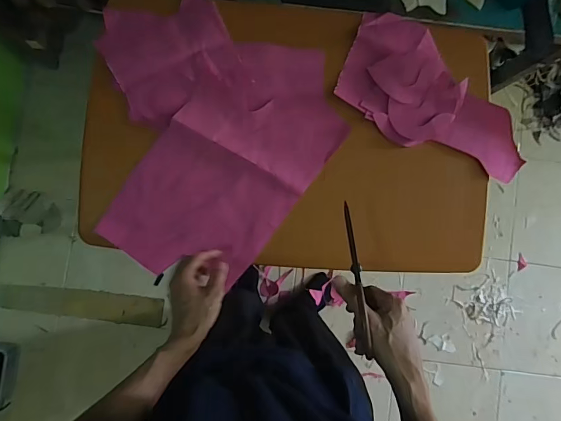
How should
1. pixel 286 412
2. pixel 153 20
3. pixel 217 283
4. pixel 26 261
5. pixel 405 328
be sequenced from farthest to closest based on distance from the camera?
pixel 26 261, pixel 153 20, pixel 217 283, pixel 405 328, pixel 286 412

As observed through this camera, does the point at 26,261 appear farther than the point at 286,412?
Yes

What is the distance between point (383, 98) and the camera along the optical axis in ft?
2.43

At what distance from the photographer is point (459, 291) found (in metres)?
1.50

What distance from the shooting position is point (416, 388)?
436 mm

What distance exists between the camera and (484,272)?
151.5cm

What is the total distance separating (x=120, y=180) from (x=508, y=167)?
739 mm

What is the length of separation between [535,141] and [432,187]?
3.838 feet

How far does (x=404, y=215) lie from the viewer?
71.7cm

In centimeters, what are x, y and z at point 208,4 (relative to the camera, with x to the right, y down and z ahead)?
(-13.5, -38.4, 70.9)

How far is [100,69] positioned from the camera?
0.67m

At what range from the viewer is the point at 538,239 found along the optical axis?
1533mm

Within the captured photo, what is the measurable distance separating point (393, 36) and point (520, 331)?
1.32 m

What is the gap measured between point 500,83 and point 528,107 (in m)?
0.41

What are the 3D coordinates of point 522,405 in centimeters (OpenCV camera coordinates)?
(90.4, 72.7, 150.0)

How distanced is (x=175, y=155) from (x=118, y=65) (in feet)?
0.63

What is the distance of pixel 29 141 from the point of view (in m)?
1.40

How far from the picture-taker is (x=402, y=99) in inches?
29.14

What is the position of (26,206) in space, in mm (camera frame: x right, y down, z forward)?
(-898, -15, 1336)

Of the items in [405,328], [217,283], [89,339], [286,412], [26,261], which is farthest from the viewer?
[89,339]

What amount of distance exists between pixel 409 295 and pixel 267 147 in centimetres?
101.1

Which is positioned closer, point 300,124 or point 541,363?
point 300,124

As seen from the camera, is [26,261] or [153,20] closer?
[153,20]
